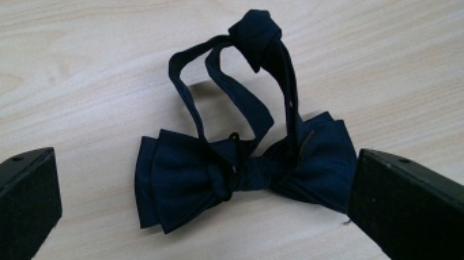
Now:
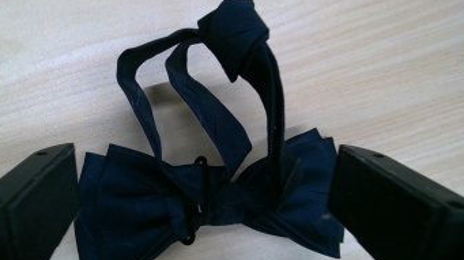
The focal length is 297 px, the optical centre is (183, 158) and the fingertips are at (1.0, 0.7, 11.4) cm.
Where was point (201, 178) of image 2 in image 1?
[235, 149]
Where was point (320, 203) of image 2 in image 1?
[336, 173]
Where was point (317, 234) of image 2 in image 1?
[334, 196]
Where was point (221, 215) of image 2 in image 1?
[252, 179]
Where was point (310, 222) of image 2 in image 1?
[327, 186]
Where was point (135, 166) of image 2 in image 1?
[181, 145]
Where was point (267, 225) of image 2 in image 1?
[290, 187]
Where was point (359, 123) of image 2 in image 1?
[366, 108]
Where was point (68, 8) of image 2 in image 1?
[126, 30]
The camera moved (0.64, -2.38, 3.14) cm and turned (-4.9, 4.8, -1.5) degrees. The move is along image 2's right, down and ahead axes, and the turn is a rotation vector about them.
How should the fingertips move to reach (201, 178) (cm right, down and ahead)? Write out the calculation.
Match in image 1: (235, 149)
Lens distortion: small
With the camera's turn undone = (235, 149) rotated by (4.9, -4.8, 1.5) degrees = (210, 125)
Parallax in y = 125 - 178 = -53 px
Pixels from centre = 125 - 158 = -33 px
Depth = (focal length · move down - pixels from centre · move ahead) / parallax = (297 · (-2.38) - (-33) · 3.14) / (-53) = (-706.86 - (-103.62)) / (-53) = -603.24 / (-53) = 11.4 cm
Right of the camera = (x - centre x) · depth / focal length = (201 - 183) · 11.4 / 297 = 0.7 cm
Down from the camera = (y - centre y) · depth / focal length = (178 - 158) · 11.4 / 297 = 0.8 cm
Offset = (right, down, depth) - fingertips = (0.7, 0.8, 11.4) - (1.0, 0.7, 11.4) = (-0.3, 0.1, 0.0) cm
Would the fingertips close on that exact spot? yes
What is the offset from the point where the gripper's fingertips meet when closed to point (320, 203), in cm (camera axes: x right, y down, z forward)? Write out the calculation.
Match in image 1: (336, 173)
Lens distortion: small
With the camera's turn undone = (336, 173) rotated by (4.9, -4.8, 1.5) degrees = (305, 151)
Parallax in y = 151 - 203 = -52 px
Pixels from centre = 151 - 158 = -7 px
Depth = (focal length · move down - pixels from centre · move ahead) / parallax = (297 · (-2.38) - (-7) · 3.14) / (-52) = (-706.86 - (-21.98)) / (-52) = -684.88 / (-52) = 13.2 cm
Right of the camera = (x - centre x) · depth / focal length = (320 - 183) · 13.2 / 297 = 6.1 cm
Down from the camera = (y - centre y) · depth / focal length = (203 - 158) · 13.2 / 297 = 2.0 cm
Offset = (right, down, depth) - fingertips = (6.1, 2.0, 13.2) - (1.0, 0.7, 11.4) = (5.1, 1.3, 1.8) cm
Would the fingertips close on that exact spot? no
